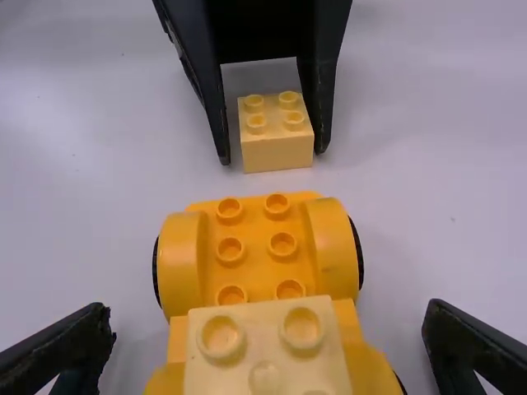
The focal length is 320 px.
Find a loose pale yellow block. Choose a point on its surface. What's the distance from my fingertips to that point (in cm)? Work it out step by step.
Where the fingertips would meet: at (266, 319), depth ≈ 9.5 cm
Loose pale yellow block: at (277, 153), depth ≈ 14.6 cm
Ahead = object depth - fingertip depth = 14.6 - 9.5 = 5.1 cm
Right of the fingertips ≈ 0.5 cm
Down from the fingertips ≈ -5.6 cm
Straight-line distance = √(ahead² + right² + down²) = √(5.1² + 0.5² + (-5.6)²) = 7.6 cm
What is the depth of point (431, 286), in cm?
11.2
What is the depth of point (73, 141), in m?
0.180
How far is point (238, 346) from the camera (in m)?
0.063
